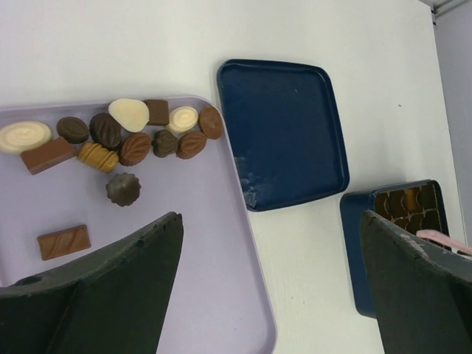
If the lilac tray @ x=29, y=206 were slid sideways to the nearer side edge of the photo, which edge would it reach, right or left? left
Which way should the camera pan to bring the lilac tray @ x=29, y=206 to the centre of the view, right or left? left
